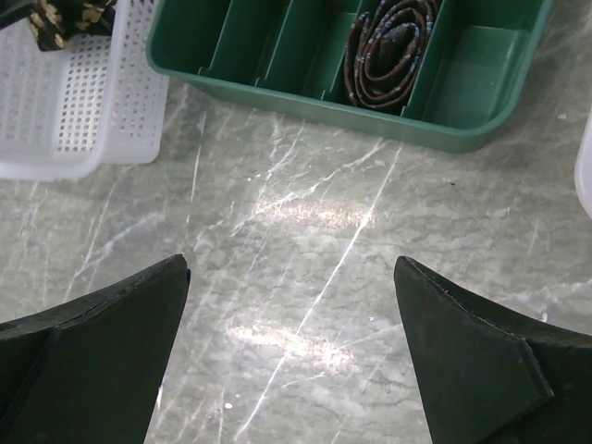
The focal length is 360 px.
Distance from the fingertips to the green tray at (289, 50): 9.1 inches.
